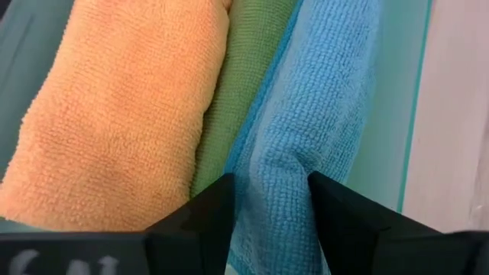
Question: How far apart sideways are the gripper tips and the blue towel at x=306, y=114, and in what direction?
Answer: 14 millimetres right

